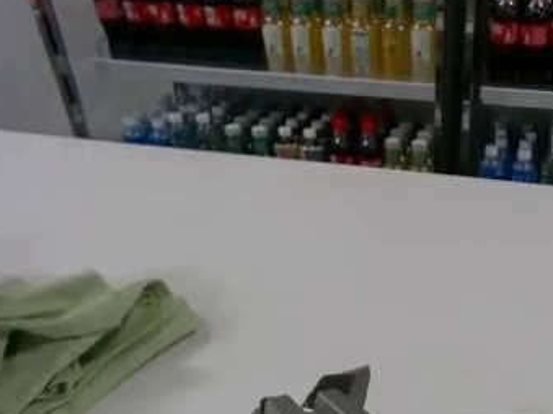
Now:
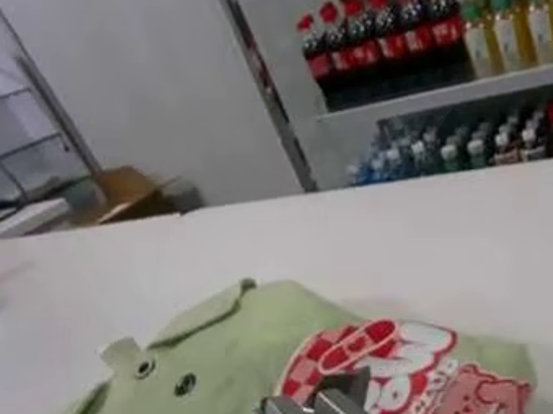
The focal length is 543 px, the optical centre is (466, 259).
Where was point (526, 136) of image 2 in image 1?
[307, 133]
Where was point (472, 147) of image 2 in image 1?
[256, 131]
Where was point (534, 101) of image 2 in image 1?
[326, 105]
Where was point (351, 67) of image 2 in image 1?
[143, 21]
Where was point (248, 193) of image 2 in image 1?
[3, 116]
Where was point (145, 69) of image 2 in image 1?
out of view
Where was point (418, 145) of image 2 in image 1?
[204, 116]
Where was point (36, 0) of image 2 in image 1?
out of view
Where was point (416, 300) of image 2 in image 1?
[85, 239]
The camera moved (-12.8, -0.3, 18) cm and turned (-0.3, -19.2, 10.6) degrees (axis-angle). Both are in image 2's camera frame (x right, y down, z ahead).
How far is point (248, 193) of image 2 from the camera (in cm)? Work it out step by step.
Match in image 1: (3, 116)
Lens distortion: small
Without the rotation = (3, 116) rotated by (0.3, 19.2, -10.6) degrees = (240, 197)
Disparity in x = 240 - 248 = -8 px, too small to triangulate
Estimated depth: about 255.3 cm
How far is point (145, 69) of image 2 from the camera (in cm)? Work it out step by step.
Match in image 1: out of view, so can't triangulate
Estimated depth: about 233.7 cm
